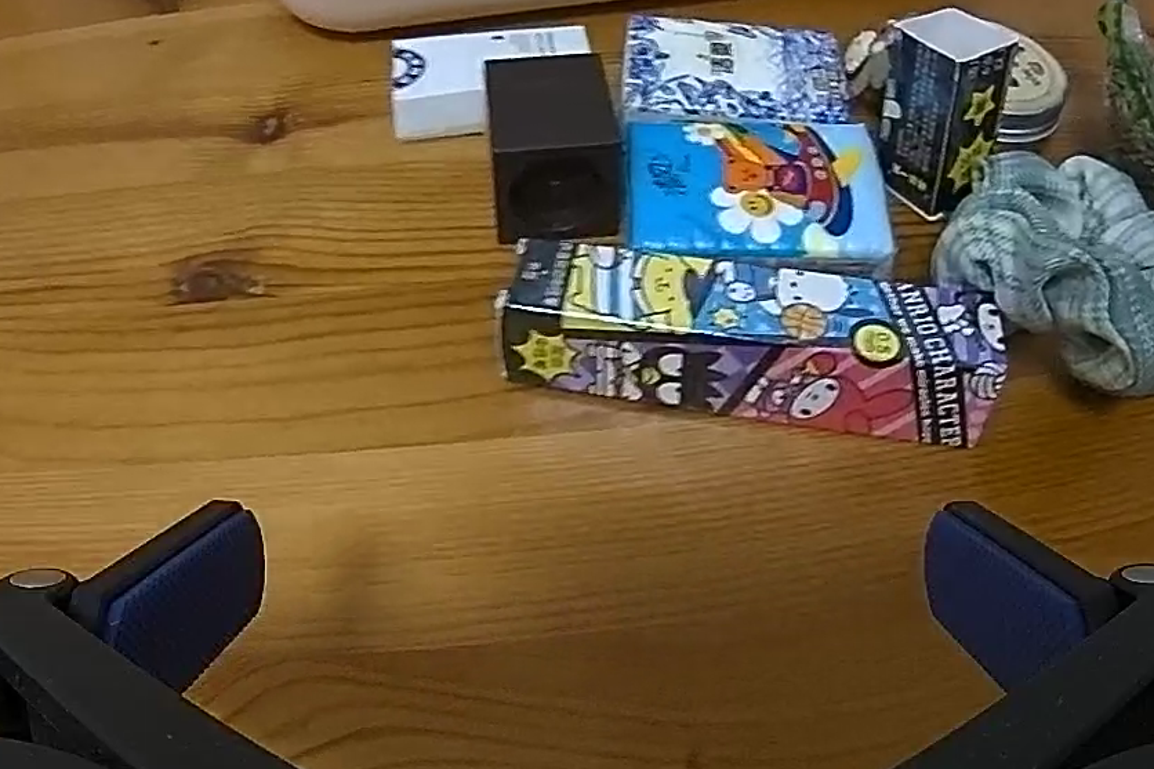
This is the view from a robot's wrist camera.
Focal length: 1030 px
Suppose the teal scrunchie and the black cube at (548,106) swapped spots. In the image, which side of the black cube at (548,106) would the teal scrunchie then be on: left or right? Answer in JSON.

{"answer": "left"}

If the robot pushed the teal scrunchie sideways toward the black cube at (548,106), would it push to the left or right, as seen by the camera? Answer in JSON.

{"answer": "left"}

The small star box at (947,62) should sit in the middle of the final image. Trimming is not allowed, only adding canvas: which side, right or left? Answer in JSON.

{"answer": "right"}

